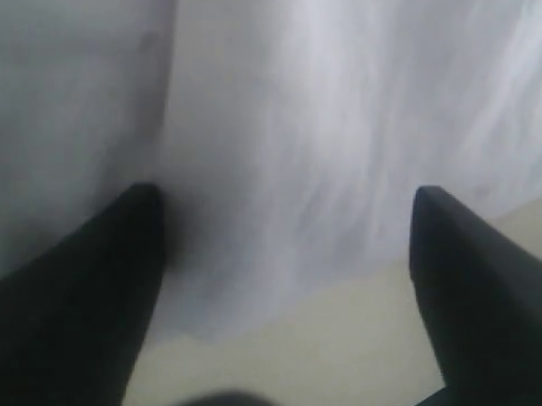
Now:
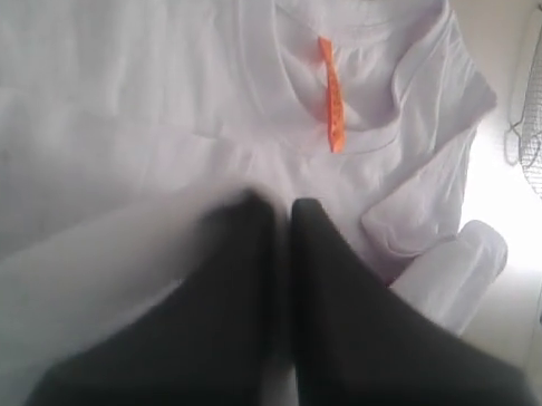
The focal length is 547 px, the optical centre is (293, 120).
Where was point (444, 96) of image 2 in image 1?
out of view
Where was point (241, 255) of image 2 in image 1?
on the gripper
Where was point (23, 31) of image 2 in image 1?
out of view
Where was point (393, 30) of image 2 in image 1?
out of view
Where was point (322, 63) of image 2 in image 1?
out of view
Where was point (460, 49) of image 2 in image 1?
out of view
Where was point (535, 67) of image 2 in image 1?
out of view
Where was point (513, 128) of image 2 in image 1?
out of view
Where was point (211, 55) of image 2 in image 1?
out of view
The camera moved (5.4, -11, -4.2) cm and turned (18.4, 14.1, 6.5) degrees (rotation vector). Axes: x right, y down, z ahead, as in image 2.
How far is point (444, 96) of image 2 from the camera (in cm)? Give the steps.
Same point in image 1: out of view, so can't triangulate
Depth by eye ~ 38.9 cm
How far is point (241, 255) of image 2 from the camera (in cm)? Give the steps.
Same point in image 1: it moves with the camera, so can't triangulate
Depth by eye ~ 9.6 cm
